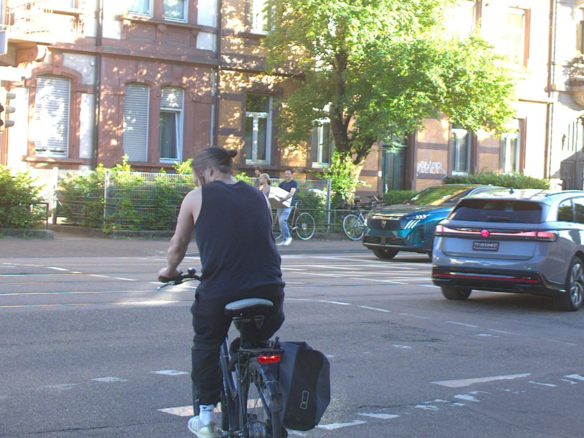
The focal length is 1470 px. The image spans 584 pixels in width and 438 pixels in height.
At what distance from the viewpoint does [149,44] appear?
3821cm

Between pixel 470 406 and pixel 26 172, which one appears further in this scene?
pixel 26 172

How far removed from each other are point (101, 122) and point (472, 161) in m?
14.8

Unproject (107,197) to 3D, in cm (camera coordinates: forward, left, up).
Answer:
(3402, 426, 50)

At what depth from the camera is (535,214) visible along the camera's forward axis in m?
18.1

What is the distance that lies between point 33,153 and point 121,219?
13.5ft

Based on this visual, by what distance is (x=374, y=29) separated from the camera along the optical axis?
36350 millimetres

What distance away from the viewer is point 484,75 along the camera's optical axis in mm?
36523

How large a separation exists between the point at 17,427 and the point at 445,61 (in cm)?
2899

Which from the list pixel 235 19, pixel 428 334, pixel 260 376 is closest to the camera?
pixel 260 376

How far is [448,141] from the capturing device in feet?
152

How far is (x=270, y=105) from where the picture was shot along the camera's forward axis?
44282 millimetres

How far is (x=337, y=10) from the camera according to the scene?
36096mm

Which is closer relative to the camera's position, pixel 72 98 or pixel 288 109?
pixel 72 98

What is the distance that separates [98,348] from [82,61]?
2529 centimetres

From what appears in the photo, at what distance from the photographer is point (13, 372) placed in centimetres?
1112

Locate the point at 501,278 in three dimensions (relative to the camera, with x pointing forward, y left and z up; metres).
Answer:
(17.92, -2.56, -0.72)

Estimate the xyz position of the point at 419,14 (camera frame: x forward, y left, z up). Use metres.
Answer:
(37.89, -3.30, 5.26)

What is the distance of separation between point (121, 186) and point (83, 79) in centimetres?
499

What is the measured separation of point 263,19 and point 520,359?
28.1 m

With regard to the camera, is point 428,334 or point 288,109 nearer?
point 428,334

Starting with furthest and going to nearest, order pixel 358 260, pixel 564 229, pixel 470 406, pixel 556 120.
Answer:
pixel 556 120 → pixel 358 260 → pixel 564 229 → pixel 470 406

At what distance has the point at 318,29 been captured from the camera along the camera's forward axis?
3758 cm
